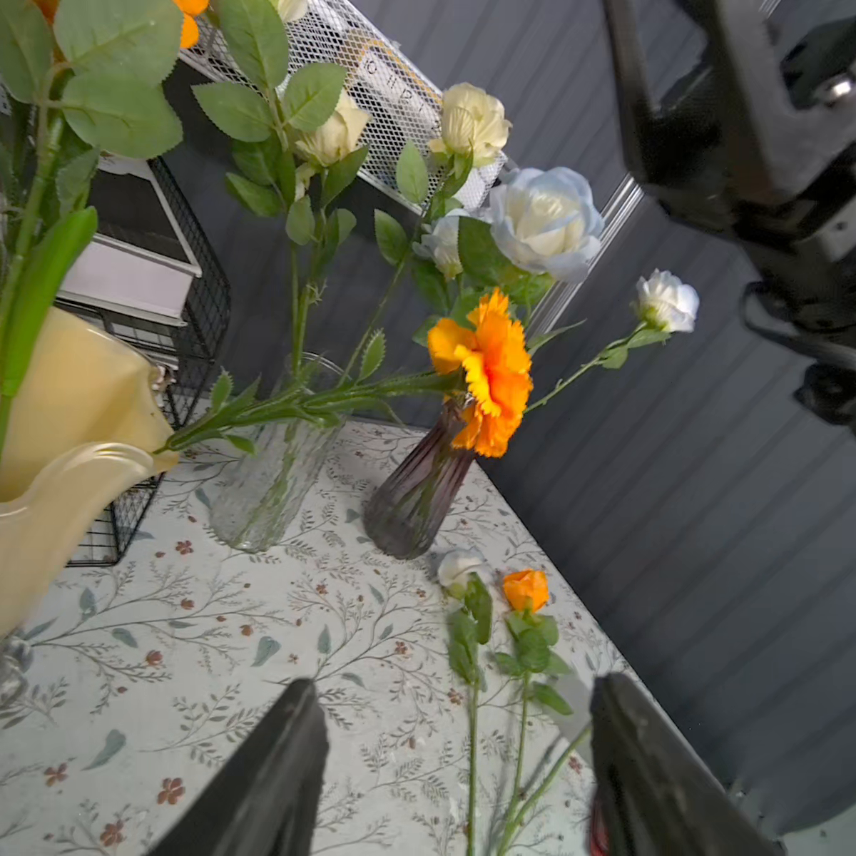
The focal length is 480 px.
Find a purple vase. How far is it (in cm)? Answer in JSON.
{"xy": [408, 506], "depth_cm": 60.6}
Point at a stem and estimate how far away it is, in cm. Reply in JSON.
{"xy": [513, 827], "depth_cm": 43.7}
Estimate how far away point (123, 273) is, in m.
0.313
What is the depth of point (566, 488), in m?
0.906
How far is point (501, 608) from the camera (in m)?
0.673
